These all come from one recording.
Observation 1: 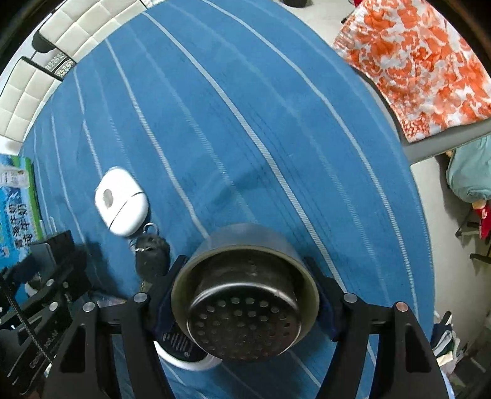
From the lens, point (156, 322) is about 5.8 cm away.
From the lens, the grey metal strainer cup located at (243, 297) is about 6.2 cm away.
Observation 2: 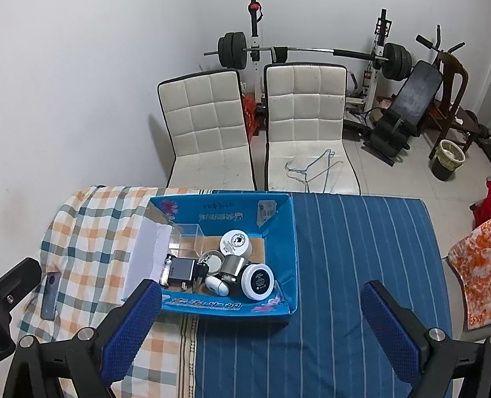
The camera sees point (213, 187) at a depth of 110.5 cm.
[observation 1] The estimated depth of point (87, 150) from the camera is 14.6 cm.
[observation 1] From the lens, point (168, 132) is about 13.9 cm away.
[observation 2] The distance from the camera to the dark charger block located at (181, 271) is 50.8 cm.
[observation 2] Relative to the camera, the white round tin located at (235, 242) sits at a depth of 52.8 cm.
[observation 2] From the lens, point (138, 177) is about 118.1 cm away.
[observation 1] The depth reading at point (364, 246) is 12.7 cm.
